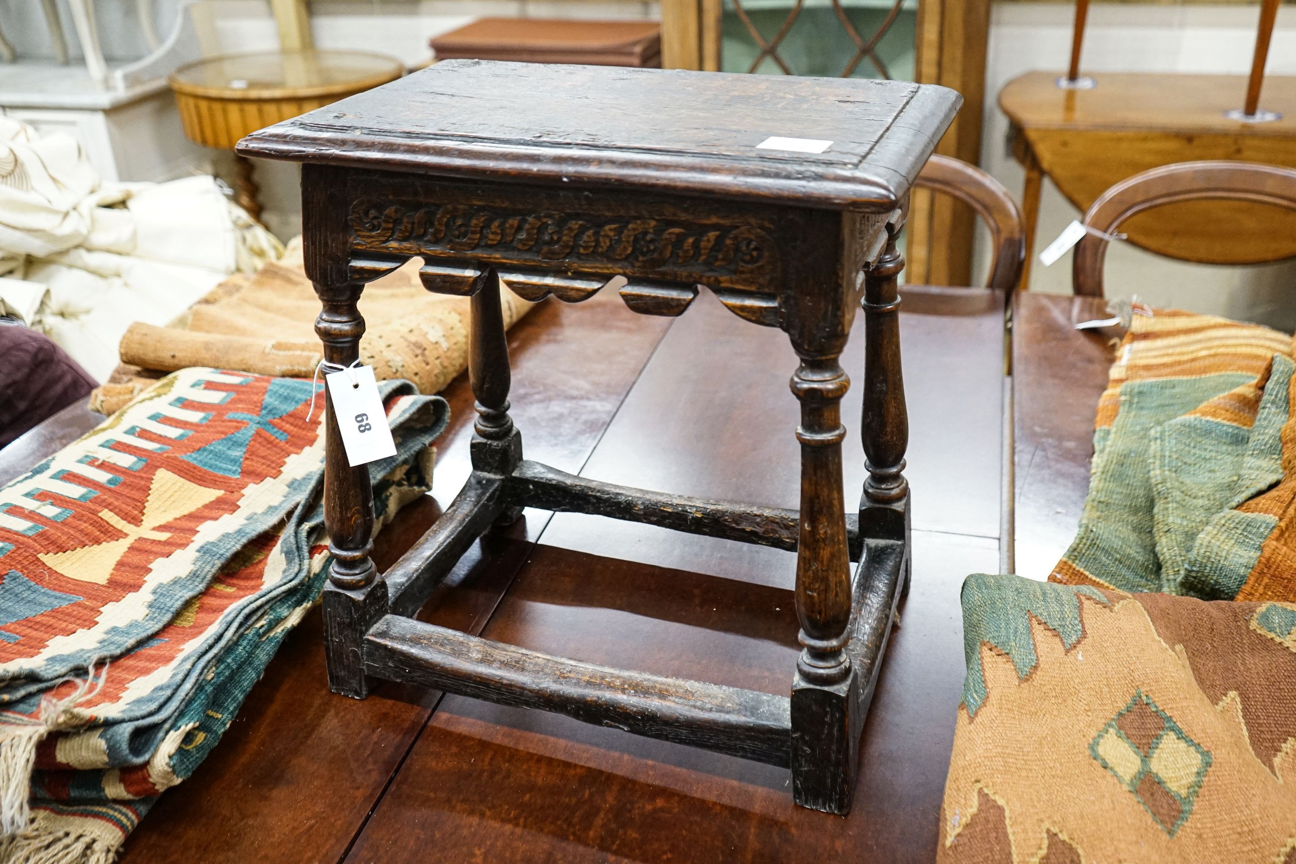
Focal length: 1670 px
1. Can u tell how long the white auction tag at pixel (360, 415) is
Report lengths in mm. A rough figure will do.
68
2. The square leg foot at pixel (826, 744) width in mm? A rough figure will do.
45
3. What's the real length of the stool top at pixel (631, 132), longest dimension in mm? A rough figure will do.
463
